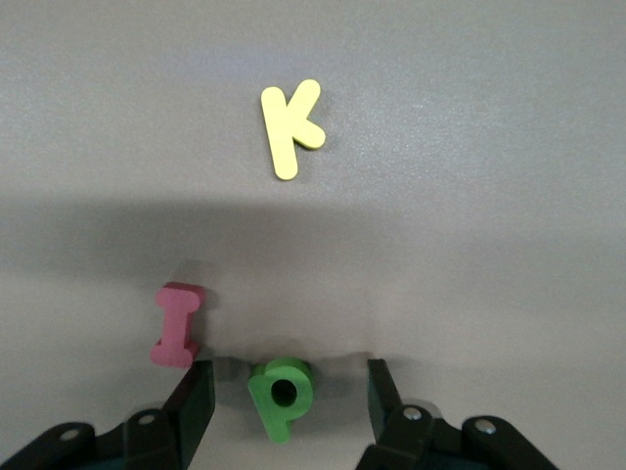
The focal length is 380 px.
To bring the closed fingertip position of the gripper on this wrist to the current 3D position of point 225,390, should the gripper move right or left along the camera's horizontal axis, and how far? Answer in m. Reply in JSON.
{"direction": "left", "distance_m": 0.026}

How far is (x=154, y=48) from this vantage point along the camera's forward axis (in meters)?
0.13

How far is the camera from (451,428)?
0.369 ft

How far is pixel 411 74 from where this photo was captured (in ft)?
0.45

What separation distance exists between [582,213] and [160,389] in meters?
0.18

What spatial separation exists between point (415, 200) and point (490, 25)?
2.67 inches

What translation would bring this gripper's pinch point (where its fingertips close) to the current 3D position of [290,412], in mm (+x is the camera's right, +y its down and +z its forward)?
(2, 6, -23)

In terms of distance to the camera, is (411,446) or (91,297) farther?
(91,297)

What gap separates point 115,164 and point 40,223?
36mm

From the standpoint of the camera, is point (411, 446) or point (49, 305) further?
point (49, 305)

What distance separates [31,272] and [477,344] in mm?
176

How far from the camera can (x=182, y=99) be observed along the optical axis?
13.5cm

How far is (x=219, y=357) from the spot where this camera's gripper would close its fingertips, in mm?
33

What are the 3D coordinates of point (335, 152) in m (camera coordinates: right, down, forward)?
(0.007, -0.031, 0.140)

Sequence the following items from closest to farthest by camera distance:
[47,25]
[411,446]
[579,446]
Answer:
1. [411,446]
2. [47,25]
3. [579,446]

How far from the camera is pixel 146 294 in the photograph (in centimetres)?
14.5

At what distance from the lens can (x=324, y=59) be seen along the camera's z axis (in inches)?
5.30

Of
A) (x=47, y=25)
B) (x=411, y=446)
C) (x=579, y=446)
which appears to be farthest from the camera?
(x=579, y=446)

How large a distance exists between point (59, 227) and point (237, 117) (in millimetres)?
78

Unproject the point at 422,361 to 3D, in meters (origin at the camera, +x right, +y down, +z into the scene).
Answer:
(0.043, 0.051, 0.154)

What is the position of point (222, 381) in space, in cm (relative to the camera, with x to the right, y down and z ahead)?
(-3.7, 5.8, 15.2)

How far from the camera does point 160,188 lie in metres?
0.14

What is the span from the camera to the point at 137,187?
13.9cm

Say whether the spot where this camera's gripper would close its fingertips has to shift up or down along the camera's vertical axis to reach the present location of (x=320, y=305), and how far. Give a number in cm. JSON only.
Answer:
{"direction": "up", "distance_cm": 3.3}

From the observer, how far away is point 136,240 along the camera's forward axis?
142 mm

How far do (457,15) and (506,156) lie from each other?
0.177 ft

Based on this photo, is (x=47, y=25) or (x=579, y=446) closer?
(x=47, y=25)
